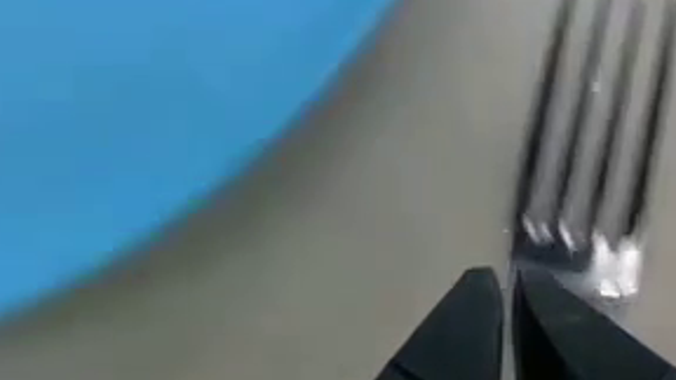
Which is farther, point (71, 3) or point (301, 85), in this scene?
point (71, 3)

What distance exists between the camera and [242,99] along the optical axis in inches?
5.92

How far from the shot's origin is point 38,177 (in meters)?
0.154

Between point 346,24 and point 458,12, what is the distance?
29mm

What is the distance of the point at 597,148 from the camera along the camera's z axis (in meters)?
0.143

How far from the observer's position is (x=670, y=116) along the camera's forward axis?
14.2cm

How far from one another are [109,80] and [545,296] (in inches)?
4.08

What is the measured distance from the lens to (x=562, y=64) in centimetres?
14.9

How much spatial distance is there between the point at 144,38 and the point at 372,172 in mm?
54

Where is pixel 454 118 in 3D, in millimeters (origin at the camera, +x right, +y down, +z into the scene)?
(23, -14, 150)

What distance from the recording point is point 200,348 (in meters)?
0.146

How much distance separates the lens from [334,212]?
0.149 metres

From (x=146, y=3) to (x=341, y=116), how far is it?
0.047 m

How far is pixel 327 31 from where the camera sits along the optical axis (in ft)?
0.469

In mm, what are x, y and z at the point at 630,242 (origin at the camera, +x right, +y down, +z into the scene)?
(54, 10, 137)

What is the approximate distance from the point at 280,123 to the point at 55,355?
0.066 metres

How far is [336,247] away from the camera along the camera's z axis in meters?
0.147

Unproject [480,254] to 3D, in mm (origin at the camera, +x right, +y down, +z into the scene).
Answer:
(27, 12, 142)

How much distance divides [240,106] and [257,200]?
0.72 inches
